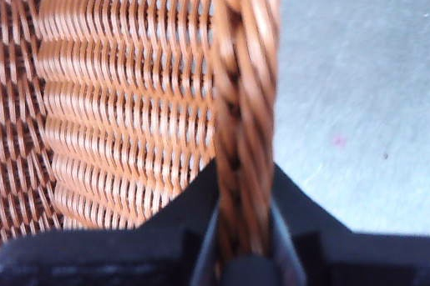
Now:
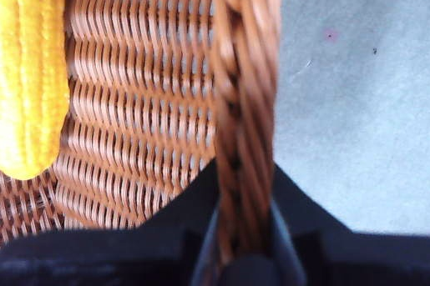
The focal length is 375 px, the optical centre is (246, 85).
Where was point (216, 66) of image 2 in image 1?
moved
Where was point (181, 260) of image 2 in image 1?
on the gripper
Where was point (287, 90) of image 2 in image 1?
hidden
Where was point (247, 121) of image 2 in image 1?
moved
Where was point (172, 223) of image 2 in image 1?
on the gripper
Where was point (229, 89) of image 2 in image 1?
moved
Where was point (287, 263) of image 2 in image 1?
on the gripper
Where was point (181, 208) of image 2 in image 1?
on the gripper
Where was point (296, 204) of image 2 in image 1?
on the gripper
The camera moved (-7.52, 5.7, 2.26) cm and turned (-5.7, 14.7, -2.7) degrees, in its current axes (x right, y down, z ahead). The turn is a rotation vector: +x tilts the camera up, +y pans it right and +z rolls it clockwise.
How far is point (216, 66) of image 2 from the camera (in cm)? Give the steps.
Match in image 1: it moved, so can't triangulate
Estimated depth ~ 8.9 cm
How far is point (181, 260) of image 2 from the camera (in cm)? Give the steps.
Match in image 1: it moves with the camera, so can't triangulate
Estimated depth ~ 5.3 cm
